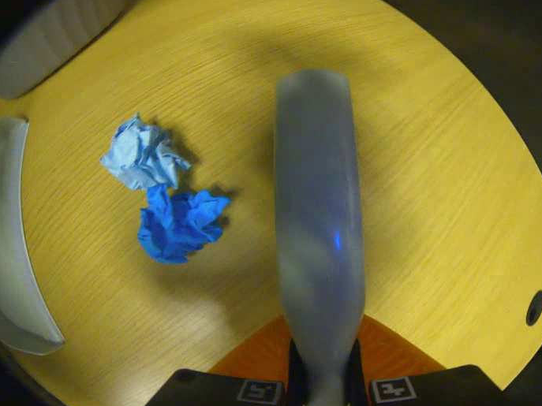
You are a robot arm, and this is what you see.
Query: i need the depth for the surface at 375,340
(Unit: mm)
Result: about 92 millimetres
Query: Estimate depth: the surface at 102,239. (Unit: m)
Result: about 0.15 metres
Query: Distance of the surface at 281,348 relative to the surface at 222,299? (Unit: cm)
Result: about 7 centimetres
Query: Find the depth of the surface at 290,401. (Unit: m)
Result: about 0.06 metres
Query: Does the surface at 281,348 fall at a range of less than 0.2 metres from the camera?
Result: yes
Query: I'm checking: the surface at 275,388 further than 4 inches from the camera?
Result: no
